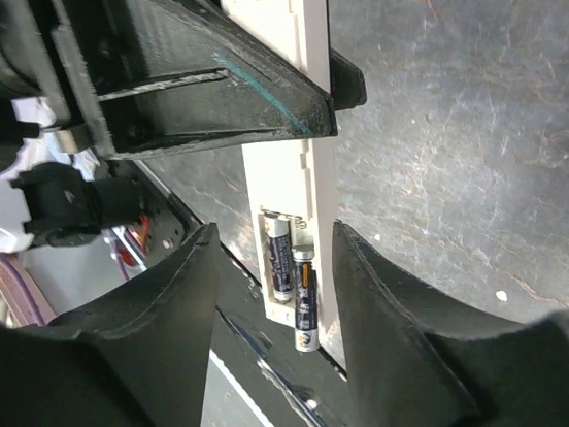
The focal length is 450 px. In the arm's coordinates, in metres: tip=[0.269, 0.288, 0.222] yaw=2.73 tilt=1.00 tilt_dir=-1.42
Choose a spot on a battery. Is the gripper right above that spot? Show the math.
Battery: pixel (304, 252)
Going straight down, the gripper lands at: (311, 222)
Error right in the image: about -0.006 m
Error up in the image: about -0.014 m
Image right, in the arm's axes = (cos(yaw), sin(yaw)) = (cos(2.73), sin(2.73)) = (-0.916, 0.400)
Image up, in the arm's axes = (-sin(yaw), cos(yaw)) = (-0.400, -0.916)
Move = error right * image right + error up * image up = -0.006 * (-0.916, 0.400) + (-0.014) * (-0.400, -0.916) = (0.011, 0.010) m
Goal = tip + move = (0.269, 0.288) + (0.011, 0.010) = (0.280, 0.298) m
Distance to move = sqrt(0.011^2 + 0.010^2) = 0.015 m
Lined up (within 0.02 m)? 0.015 < 0.02, so yes
